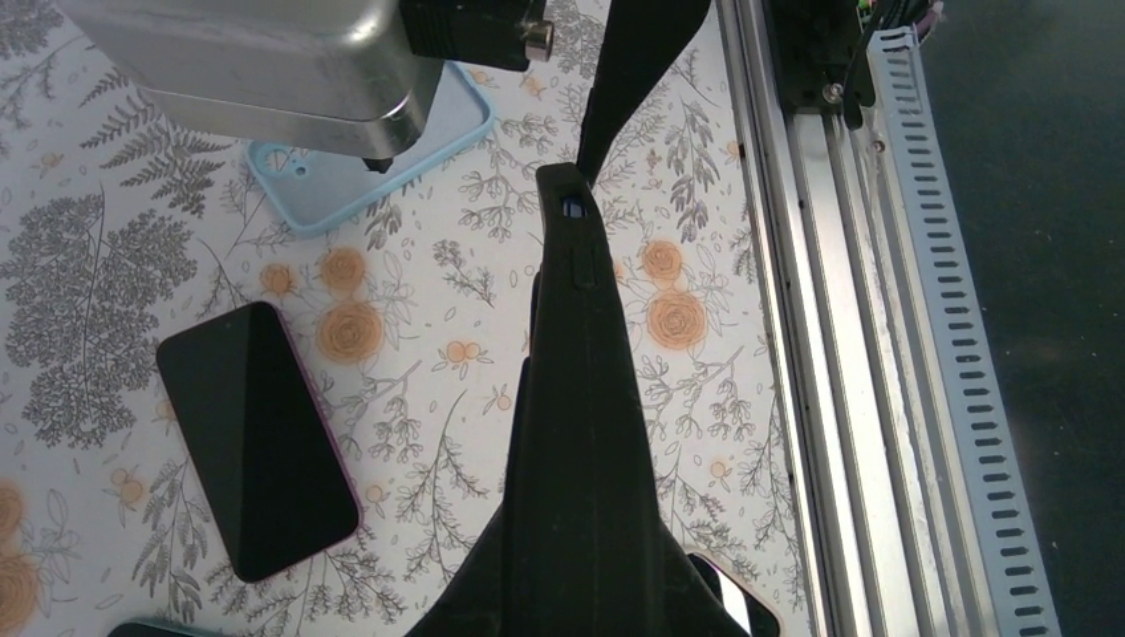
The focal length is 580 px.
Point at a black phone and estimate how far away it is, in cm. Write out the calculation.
Pixel: (279, 494)
Opposite edges: (211, 320), (303, 557)
Size in the image = √((303 − 211)² + (557 − 320)²) = 254 px
Real size ≈ 14.4 cm
Depth = focal length × real size ÷ size in the image = 580 × 14.4 ÷ 254 = 32.9 cm
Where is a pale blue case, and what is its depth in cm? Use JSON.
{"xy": [321, 186], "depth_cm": 36.5}
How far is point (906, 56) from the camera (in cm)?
43.8
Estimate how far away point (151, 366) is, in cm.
33.0
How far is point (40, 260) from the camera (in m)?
0.338
